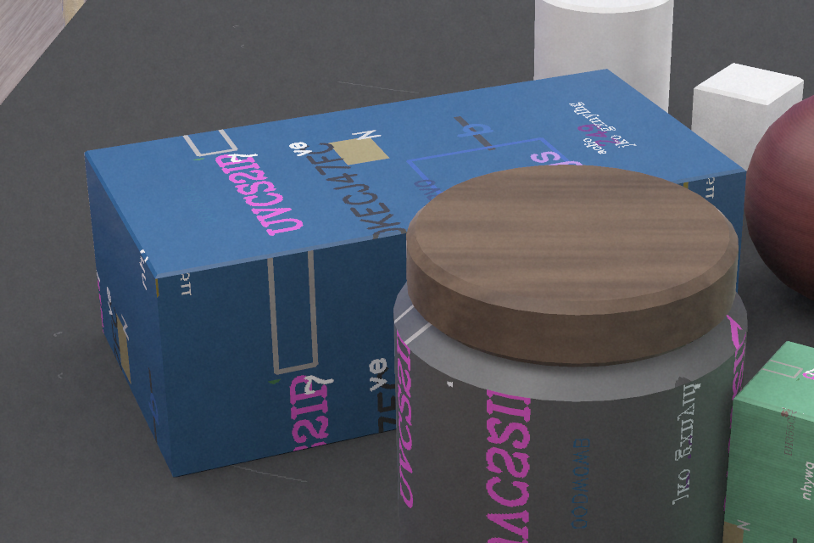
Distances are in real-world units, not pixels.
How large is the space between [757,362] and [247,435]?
0.497ft

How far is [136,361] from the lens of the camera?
50.0cm

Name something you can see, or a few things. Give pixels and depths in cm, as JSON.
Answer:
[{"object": "jar", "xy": [566, 361], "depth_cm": 36.4}]

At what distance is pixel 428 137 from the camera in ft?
1.72

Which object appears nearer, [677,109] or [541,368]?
[541,368]

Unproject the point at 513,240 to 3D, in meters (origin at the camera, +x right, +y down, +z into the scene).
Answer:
(0.022, -0.007, 0.384)

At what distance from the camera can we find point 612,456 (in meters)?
0.37

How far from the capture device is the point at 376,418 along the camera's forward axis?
1.616 ft

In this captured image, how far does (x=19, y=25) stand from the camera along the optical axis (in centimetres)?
294.8

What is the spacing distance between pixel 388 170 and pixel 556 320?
0.15 m

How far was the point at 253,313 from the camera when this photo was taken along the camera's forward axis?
1.525 feet

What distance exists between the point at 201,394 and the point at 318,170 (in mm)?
75

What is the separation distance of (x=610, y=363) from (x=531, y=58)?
400 millimetres

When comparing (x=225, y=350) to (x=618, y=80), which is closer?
(x=225, y=350)

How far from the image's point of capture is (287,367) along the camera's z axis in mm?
475

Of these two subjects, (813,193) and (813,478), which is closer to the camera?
(813,478)

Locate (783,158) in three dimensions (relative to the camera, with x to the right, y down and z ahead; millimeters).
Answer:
(109, -33, 528)

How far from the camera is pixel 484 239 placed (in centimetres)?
38.5
